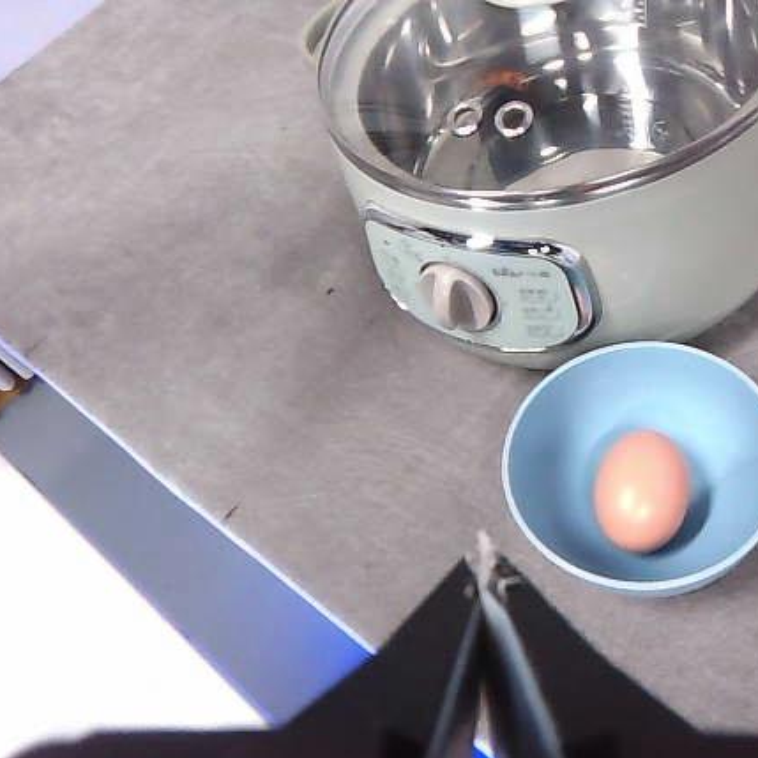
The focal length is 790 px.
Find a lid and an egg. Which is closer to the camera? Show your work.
Lid: pixel (462, 101), depth ≈ 45.2 cm
Egg: pixel (642, 485), depth ≈ 35.4 cm
Depths: 35.4 < 45.2
Answer: egg
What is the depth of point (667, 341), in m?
0.402
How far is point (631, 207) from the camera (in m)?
0.323
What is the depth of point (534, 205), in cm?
32.4
